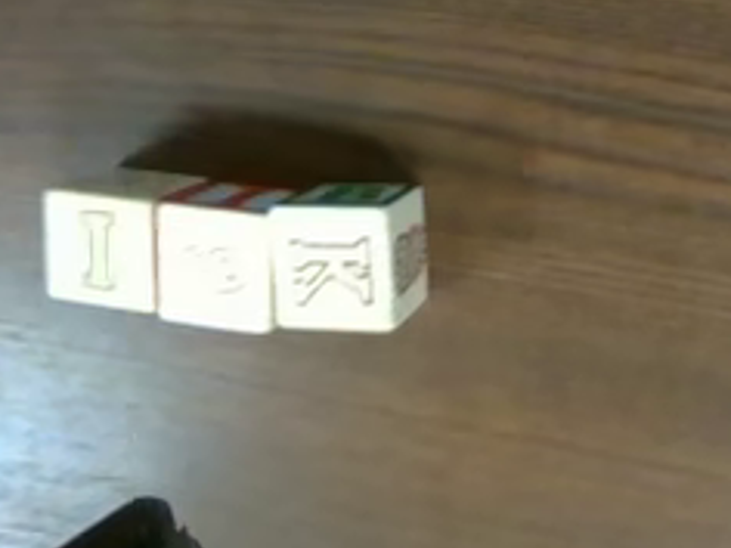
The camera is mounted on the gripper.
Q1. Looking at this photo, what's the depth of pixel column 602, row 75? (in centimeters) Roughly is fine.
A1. about 24 cm

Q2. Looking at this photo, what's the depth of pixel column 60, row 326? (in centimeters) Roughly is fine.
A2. about 31 cm

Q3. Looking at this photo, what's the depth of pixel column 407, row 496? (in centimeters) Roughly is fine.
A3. about 29 cm

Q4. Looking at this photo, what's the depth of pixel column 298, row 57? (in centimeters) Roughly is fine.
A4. about 26 cm

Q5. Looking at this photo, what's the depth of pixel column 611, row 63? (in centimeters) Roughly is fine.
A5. about 24 cm

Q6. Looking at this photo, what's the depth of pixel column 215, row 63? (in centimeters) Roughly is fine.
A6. about 27 cm

